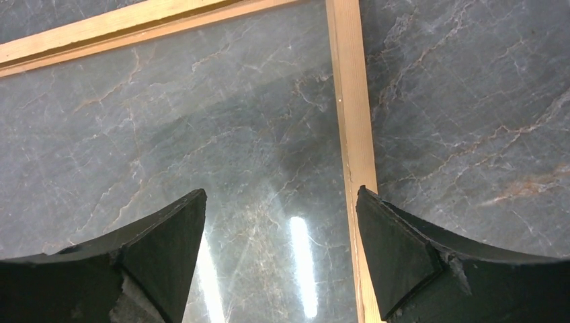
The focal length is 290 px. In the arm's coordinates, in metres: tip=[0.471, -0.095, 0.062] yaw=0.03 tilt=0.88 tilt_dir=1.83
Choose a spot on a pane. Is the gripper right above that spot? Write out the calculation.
Pane: pixel (171, 116)
Spot straight below the gripper: (301, 183)
Error right in the picture ≈ -0.103 m
Error up in the picture ≈ 0.050 m
Picture right, in the arm's axes = (cos(yaw), sin(yaw)) = (cos(0.03), sin(0.03)) = (1.000, 0.030)
Picture up, in the arm's axes = (-sin(yaw), cos(yaw)) = (-0.030, 1.000)
Move = error right * picture right + error up * picture up = -0.103 * (1.000, 0.030) + 0.050 * (-0.030, 1.000) = (-0.104, 0.047) m
Goal = tip + move = (0.471, -0.095) + (-0.104, 0.047) = (0.367, -0.048) m
Distance to move = sqrt((-0.104)^2 + 0.047^2) = 0.114 m
Lined up (within 0.02 m)? 0.114 >= 0.02, so no
